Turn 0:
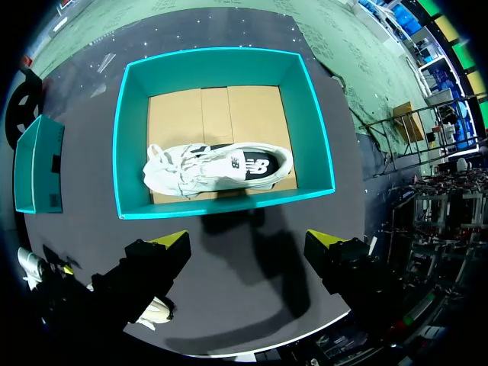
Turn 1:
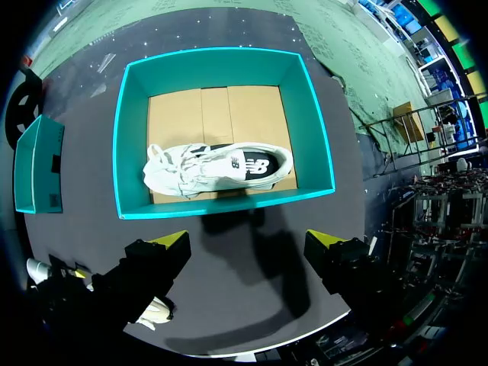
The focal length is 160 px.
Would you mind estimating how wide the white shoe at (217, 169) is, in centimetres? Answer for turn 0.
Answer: About 7.4 cm.
